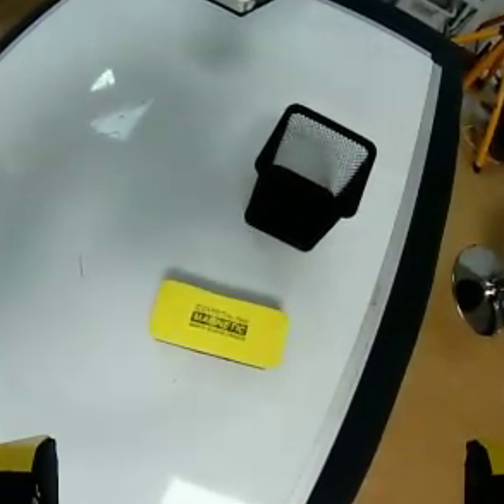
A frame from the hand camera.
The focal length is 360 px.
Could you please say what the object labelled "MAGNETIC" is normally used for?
Wiping marks off a whiteboard
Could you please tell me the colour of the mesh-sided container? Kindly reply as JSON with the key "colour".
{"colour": "black"}
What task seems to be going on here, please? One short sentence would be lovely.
A gripper seems to be getting ready to handle the items on the white surface.
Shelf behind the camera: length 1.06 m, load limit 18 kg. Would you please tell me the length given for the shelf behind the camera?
1.06 m
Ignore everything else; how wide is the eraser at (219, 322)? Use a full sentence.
To grasp the eraser at (219, 322), the gripper must open about 5 cm.
